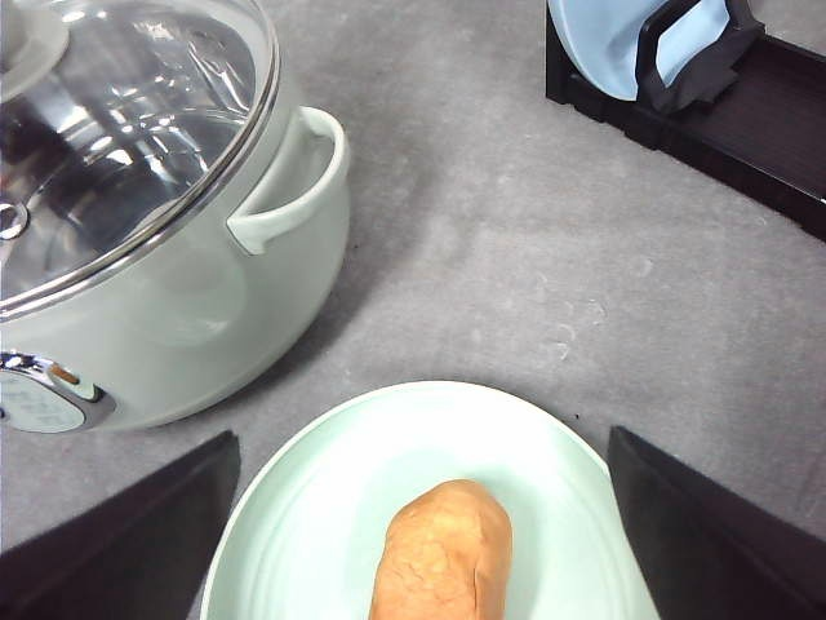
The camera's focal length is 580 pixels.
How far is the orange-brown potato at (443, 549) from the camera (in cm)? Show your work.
Real size: about 5.4 cm
Edge pixels: (383, 549), (511, 549)
Size in pixels = 511 - 383 = 128 px
Distance = focal length * real size / size in pixels = 580 * 5.4 / 128 = 24.5 cm
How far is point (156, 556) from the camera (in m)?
0.09
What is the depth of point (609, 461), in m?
0.13
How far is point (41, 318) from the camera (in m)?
0.23
